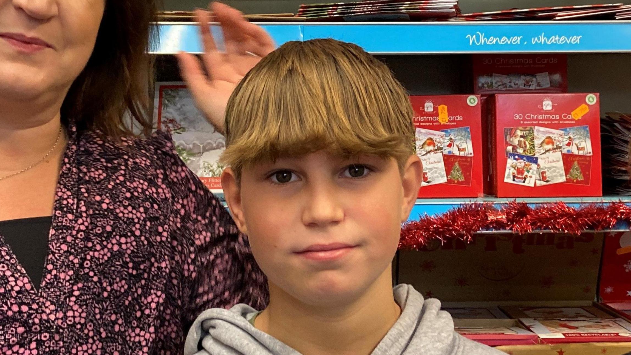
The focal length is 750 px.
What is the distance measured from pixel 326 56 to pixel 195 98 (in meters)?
0.47

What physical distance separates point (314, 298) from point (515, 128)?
1.25 metres

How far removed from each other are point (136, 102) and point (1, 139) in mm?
313

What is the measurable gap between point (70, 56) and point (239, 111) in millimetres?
392

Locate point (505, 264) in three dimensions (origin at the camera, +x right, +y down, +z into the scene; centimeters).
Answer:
(65, 30, 253)

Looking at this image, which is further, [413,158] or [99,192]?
[99,192]

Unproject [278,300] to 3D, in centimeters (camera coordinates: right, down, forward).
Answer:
(-5, 18, 110)

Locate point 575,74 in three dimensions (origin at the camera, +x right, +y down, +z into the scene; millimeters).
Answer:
(945, -372, 2645)

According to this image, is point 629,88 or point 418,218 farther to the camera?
point 629,88

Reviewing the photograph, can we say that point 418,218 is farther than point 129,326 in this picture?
Yes

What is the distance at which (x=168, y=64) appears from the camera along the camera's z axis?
227 cm

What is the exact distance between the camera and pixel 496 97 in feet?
6.87

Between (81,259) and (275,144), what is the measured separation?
0.49 meters

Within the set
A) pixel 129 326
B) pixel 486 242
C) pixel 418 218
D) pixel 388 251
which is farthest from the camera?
pixel 486 242

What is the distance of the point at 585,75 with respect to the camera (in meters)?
2.64

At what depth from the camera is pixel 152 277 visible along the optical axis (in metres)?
1.35

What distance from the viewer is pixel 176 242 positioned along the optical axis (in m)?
1.41

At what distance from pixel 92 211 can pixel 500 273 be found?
1594mm

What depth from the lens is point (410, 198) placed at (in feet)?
3.68

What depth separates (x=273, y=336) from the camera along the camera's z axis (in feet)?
3.64

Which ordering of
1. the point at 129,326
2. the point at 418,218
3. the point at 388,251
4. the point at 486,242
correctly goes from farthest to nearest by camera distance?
the point at 486,242, the point at 418,218, the point at 129,326, the point at 388,251

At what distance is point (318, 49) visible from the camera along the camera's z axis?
110cm

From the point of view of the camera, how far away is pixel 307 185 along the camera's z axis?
1004 mm
